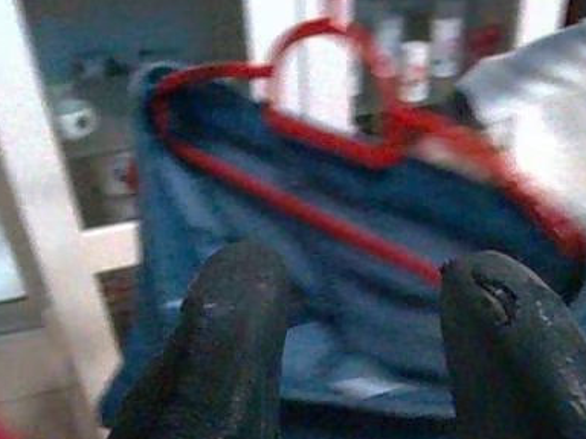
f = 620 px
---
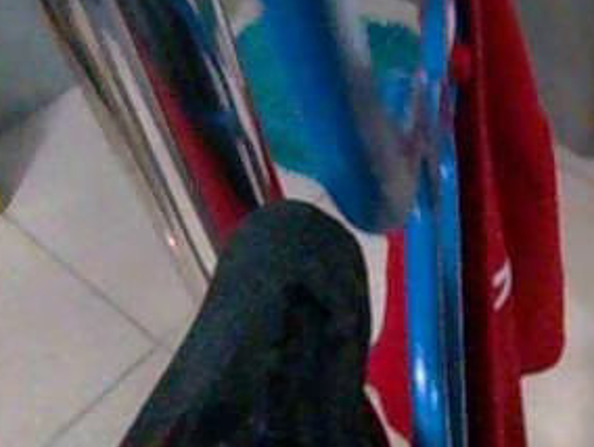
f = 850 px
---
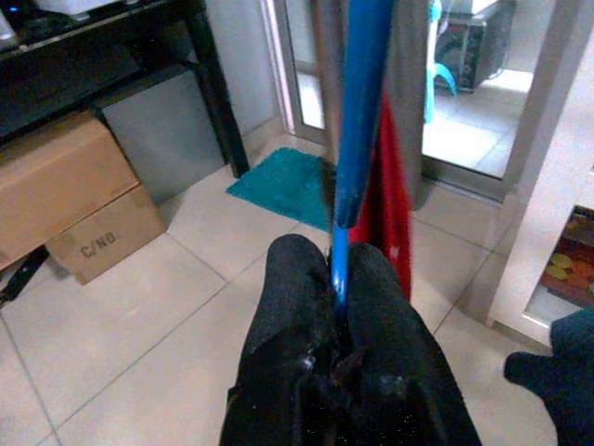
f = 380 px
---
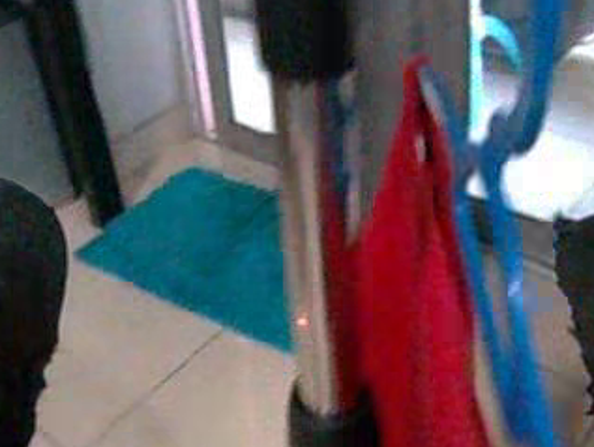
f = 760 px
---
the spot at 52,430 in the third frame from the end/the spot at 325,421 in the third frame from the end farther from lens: the spot at 52,430 in the third frame from the end
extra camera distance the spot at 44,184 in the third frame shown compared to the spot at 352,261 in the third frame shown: 909 mm
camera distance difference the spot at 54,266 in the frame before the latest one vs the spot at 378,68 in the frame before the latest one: 1213 mm
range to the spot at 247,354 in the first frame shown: 70 mm
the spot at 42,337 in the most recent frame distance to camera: 86 mm
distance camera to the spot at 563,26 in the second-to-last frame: 793 mm
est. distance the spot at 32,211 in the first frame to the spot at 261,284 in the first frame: 716 mm
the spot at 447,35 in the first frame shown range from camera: 833 mm
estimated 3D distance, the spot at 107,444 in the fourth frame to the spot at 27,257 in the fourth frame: 1078 mm
